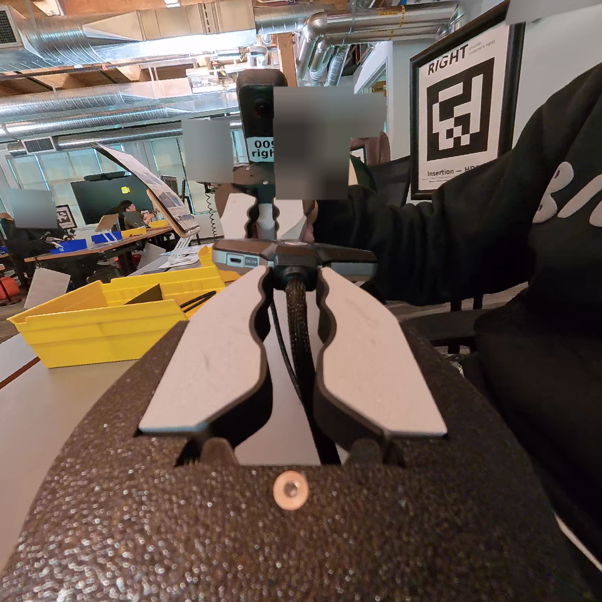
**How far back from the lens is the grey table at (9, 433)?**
34 cm from the camera.

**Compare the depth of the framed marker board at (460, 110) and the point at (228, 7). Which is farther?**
The point at (228, 7) is farther.

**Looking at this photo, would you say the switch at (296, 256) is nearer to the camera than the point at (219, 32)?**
yep

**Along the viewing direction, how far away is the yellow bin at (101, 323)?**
Close to 44 cm.

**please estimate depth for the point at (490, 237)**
Close to 36 cm.

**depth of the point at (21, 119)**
467 cm, roughly.

